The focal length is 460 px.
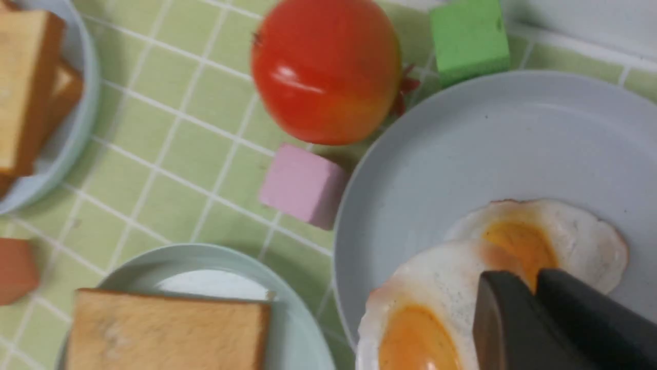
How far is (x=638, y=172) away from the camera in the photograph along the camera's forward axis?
0.23 m

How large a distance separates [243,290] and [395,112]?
5.50 inches

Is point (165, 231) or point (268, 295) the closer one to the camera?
point (268, 295)

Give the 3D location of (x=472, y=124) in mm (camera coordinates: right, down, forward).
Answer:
(73, -38, 256)

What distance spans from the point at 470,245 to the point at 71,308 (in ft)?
0.95

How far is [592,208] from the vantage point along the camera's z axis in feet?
0.77

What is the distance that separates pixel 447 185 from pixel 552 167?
0.175 ft

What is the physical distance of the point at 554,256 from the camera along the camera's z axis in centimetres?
22.9

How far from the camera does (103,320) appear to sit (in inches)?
10.73

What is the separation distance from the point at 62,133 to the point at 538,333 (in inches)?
14.02

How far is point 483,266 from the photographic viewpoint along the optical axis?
14.2 cm

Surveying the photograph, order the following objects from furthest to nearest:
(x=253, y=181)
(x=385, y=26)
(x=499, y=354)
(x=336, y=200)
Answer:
1. (x=253, y=181)
2. (x=336, y=200)
3. (x=385, y=26)
4. (x=499, y=354)

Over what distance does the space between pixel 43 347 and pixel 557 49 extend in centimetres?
37.9

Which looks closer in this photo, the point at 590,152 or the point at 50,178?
the point at 590,152

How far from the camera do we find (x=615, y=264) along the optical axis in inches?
8.86

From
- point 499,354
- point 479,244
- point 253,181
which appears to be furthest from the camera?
point 253,181

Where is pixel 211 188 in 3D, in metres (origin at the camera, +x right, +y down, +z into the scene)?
(-0.083, -0.003, 0.306)

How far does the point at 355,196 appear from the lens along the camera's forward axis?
0.26 metres

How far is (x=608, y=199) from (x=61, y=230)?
34.9 cm

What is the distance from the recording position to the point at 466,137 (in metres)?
0.26

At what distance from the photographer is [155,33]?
340 mm

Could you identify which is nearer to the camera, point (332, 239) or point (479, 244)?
point (479, 244)

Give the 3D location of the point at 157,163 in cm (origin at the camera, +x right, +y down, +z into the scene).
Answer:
(-12.4, -2.0, 32.1)
